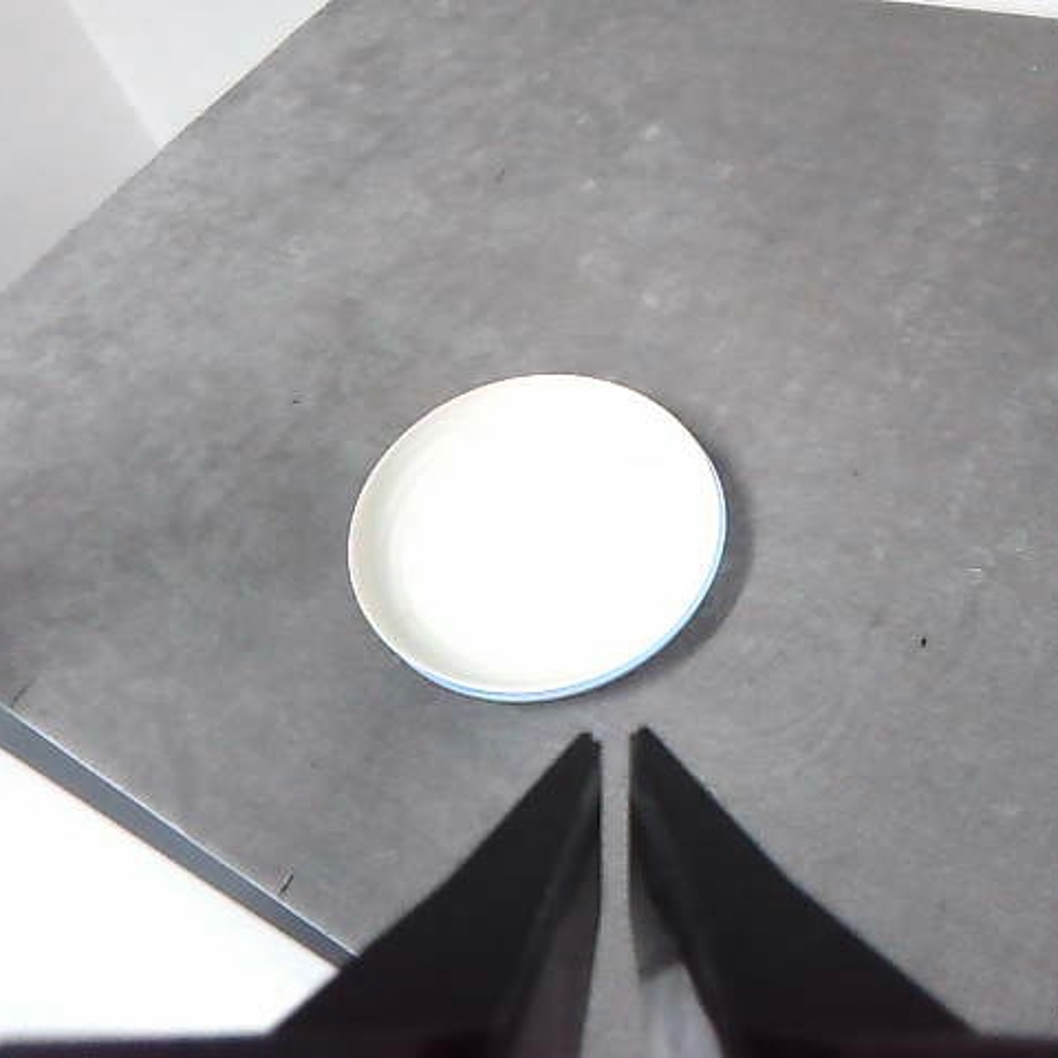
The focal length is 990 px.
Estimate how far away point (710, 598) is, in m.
0.521
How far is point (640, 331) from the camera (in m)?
0.643
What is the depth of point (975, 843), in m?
0.429
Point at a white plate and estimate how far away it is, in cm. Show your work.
Location: (536, 538)
Opposite edges: (410, 662), (662, 410)
Size in pixels = √((662 − 410)² + (662 − 410)²) = 356 px
Actual size ≈ 19.7 cm
Distance from the camera = focal length × actual size / size in pixels = 990 × 19.7 / 356 = 54.8 cm
